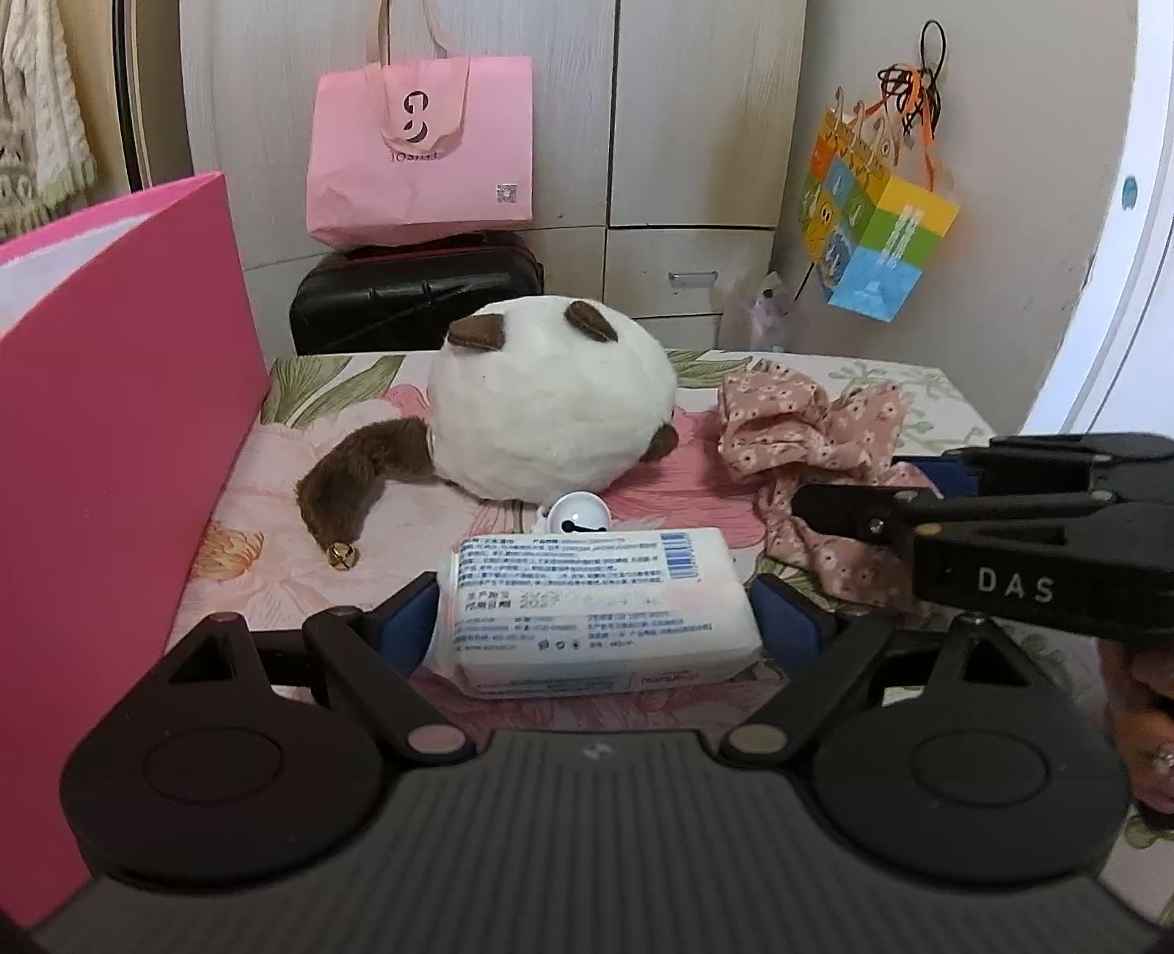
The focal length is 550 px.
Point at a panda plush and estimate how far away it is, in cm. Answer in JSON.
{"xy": [551, 412], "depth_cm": 15.5}
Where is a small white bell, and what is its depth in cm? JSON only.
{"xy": [578, 514], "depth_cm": 16.5}
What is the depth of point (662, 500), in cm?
19.5
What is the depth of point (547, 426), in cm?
15.6
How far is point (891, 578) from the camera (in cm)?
15.2
